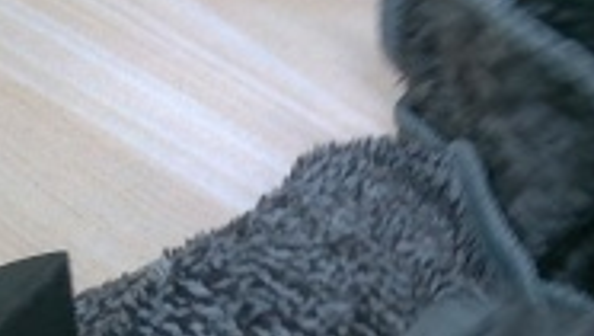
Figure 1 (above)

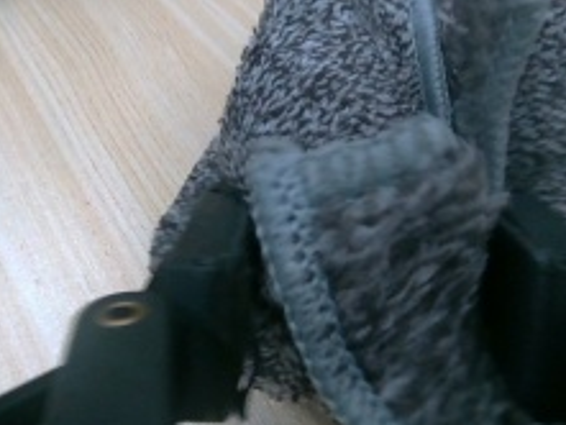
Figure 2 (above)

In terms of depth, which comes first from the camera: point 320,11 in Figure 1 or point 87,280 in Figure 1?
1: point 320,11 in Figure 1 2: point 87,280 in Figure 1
2
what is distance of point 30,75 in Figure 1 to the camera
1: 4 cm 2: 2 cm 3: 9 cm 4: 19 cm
4
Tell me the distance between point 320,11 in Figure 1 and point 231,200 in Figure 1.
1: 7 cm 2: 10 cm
1
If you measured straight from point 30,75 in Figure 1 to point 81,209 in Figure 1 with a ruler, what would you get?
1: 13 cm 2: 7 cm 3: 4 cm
3
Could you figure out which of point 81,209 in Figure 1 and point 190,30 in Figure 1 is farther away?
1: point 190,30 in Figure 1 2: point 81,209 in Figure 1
1
